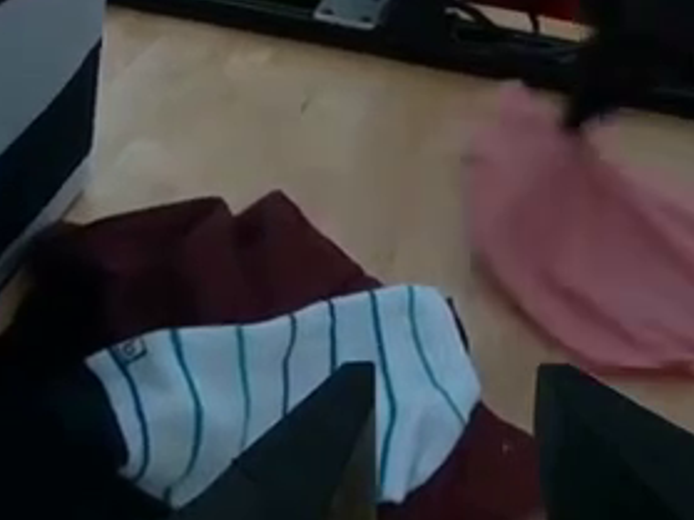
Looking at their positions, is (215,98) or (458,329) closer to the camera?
(458,329)

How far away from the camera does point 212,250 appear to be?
34.8 cm

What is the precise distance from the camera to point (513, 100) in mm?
600

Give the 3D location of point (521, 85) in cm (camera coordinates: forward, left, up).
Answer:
(62.4, -13.7, 13.6)

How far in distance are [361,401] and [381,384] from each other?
198 mm

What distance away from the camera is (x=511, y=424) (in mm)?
325

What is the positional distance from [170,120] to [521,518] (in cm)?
33.4

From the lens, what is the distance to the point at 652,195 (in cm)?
50.0

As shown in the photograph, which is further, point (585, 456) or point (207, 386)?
point (207, 386)

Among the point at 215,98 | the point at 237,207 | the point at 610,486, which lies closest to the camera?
the point at 610,486

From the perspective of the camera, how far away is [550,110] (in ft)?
1.958

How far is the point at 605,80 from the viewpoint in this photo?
1.328 ft

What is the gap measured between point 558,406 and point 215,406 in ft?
0.624

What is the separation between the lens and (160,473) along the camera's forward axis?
258 mm

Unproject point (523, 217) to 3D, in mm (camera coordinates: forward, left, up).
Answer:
(468, -104, 25)

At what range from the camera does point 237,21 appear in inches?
25.66

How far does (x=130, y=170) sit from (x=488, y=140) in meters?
0.235

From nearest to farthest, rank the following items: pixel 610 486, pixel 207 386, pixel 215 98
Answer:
pixel 610 486, pixel 207 386, pixel 215 98

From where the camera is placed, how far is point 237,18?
2.138ft

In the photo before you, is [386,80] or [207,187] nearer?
[207,187]

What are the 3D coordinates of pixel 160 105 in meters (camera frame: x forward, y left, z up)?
(0.529, 0.120, 0.100)

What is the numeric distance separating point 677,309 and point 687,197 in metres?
0.121

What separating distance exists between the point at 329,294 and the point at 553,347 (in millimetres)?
119
